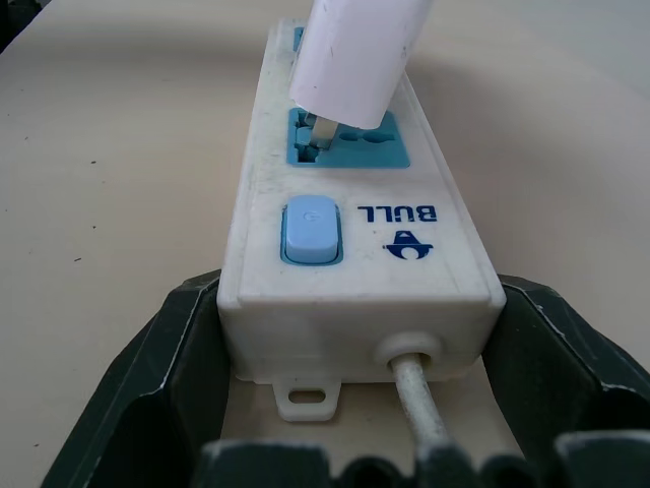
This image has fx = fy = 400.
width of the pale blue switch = 0.010 metres
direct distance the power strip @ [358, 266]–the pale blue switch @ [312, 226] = 0.012 metres
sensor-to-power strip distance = 0.078 metres
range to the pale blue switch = 0.081 metres
